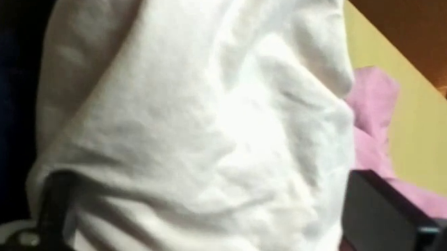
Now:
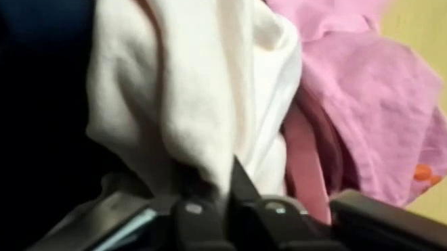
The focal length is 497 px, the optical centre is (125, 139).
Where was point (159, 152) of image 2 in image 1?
moved
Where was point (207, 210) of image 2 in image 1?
on the gripper
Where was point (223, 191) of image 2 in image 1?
moved
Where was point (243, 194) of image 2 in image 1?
on the gripper
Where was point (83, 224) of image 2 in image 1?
on the gripper
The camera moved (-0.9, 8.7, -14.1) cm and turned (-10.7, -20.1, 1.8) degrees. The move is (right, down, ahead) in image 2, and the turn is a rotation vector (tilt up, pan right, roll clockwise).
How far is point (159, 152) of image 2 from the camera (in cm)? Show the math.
In image 1: it moved, so can't triangulate
Depth by eye ≈ 15.8 cm
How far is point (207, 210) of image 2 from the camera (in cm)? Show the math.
In image 1: it moves with the camera, so can't triangulate
Depth by eye ≈ 12.8 cm
